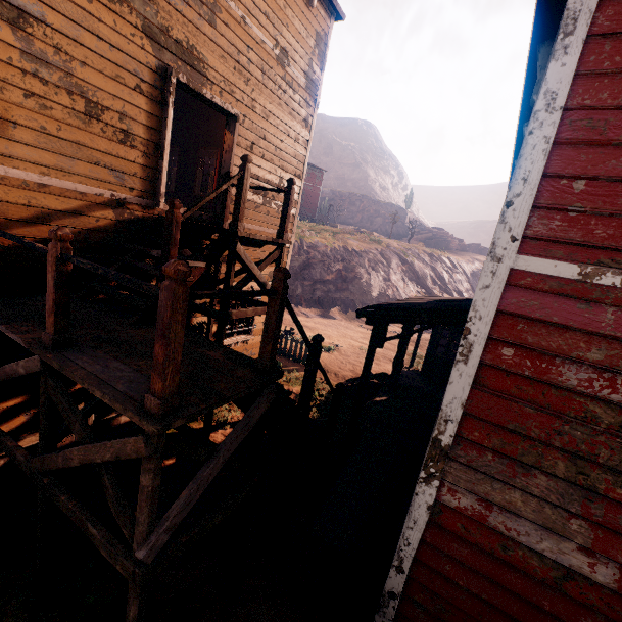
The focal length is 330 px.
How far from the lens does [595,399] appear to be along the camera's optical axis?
2.29m

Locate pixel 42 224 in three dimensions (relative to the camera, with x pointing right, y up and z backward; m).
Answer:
(-3.88, 1.25, -4.68)

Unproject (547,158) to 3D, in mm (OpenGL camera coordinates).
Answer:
(1650, 1059, -2317)

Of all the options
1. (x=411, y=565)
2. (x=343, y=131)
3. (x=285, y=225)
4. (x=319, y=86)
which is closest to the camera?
(x=411, y=565)

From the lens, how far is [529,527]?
2540 mm

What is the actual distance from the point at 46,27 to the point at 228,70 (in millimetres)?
3268

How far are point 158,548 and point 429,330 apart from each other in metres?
24.3

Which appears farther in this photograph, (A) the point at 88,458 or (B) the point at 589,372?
(A) the point at 88,458

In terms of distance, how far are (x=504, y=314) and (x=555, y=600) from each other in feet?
7.28

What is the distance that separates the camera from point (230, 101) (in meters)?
6.94

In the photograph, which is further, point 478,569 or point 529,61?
point 529,61

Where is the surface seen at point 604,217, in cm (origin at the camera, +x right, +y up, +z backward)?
(194, 62, -220)

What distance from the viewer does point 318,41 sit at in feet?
29.1

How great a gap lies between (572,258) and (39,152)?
20.3ft

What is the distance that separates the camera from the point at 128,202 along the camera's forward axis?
18.5ft

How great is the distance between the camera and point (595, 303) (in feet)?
7.40

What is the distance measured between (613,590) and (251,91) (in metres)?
9.21

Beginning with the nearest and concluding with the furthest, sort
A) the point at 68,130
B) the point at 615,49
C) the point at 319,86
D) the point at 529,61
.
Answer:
the point at 615,49
the point at 529,61
the point at 68,130
the point at 319,86

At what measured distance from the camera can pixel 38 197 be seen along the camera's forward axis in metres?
4.56

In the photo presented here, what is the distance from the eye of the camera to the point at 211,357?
3.76 meters

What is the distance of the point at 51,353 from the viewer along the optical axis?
3082mm

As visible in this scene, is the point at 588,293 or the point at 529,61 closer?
the point at 588,293

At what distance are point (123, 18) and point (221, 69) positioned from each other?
198 centimetres
